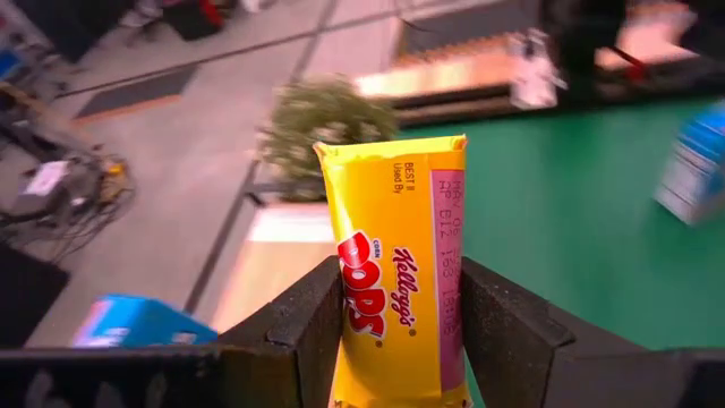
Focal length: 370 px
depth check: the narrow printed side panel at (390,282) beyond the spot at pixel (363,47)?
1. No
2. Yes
1
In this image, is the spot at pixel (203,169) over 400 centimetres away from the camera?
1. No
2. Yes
1
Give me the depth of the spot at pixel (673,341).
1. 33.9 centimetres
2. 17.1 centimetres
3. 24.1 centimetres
1
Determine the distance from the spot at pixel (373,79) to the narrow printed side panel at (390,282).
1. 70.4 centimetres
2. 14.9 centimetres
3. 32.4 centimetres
1
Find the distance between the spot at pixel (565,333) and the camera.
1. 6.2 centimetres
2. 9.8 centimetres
1
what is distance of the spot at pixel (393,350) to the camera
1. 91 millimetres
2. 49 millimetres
1
